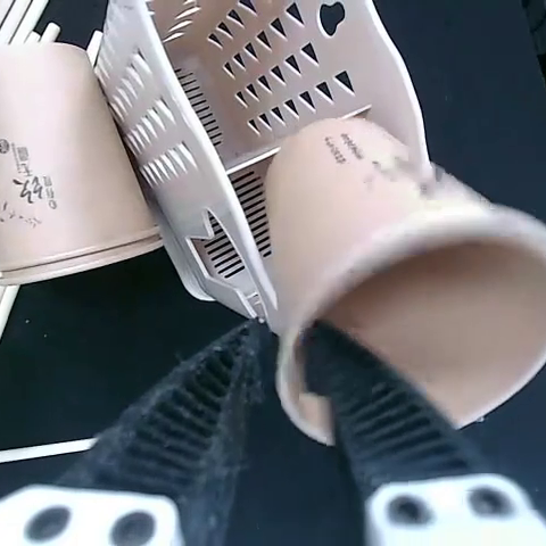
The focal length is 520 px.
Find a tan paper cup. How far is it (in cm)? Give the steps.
Location: (65, 201)
Endpoints: (34, 45), (81, 270)
Size in the image = √((81 − 34)² + (270 − 45)²) = 230 px
Real size ≈ 9.7 cm
Distance = focal length × real size ÷ size in the image = 520 × 9.7 ÷ 230 = 21.9 cm
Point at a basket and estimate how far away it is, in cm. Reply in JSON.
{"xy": [209, 80], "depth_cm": 29.0}
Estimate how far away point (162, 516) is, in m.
0.08
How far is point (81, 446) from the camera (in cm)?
28.7
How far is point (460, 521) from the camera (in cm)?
7.5
